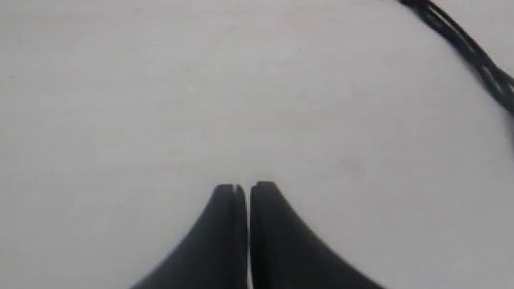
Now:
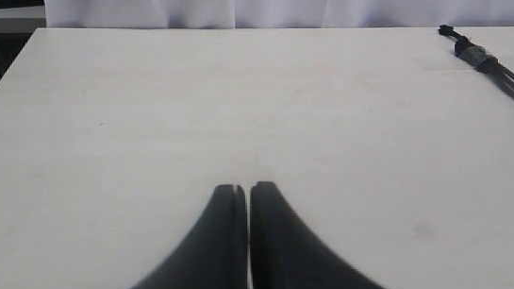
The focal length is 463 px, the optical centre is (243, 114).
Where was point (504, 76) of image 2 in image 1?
[427, 8]
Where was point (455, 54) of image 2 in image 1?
out of view
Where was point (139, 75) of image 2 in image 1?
[52, 20]
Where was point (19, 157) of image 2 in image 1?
out of view
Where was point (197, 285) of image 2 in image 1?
on the gripper
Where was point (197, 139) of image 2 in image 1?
[119, 87]
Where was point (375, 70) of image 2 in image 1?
[304, 6]
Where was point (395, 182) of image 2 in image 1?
[322, 120]
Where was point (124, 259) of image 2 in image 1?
[42, 219]
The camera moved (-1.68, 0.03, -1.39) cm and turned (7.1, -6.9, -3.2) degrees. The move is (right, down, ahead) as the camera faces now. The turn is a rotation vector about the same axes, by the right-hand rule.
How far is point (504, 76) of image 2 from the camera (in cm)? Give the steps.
Match in image 1: (427, 8)
Lens distortion: small
With the camera's turn undone = (427, 8) rotated by (-7.1, 6.9, 3.2) degrees = (495, 75)
Disparity in x = 495 - 504 = -9 px, too small to triangulate
Depth by eye ≈ 55.3 cm
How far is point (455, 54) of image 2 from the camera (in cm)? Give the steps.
Match in image 1: out of view, so can't triangulate
Depth by eye ≈ 61.5 cm
